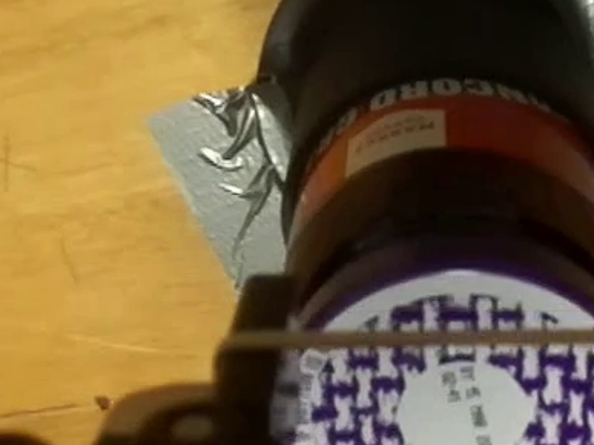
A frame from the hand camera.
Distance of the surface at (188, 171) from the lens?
33.4 cm
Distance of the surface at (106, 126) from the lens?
33.0 cm
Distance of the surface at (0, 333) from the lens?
37.3 cm
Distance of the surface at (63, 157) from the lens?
33.7 cm
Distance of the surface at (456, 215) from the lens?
19.4 cm
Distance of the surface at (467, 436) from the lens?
19.9 cm
